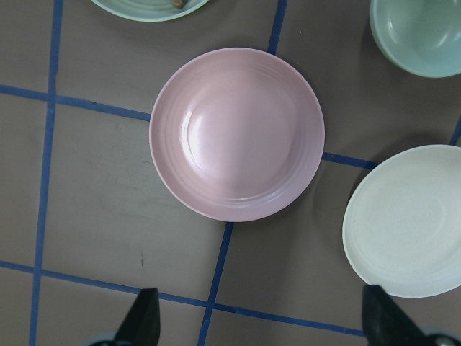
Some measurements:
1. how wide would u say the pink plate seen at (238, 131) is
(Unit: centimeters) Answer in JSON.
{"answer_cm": 19.8}
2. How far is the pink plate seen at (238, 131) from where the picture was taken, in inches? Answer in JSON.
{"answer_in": 15.1}
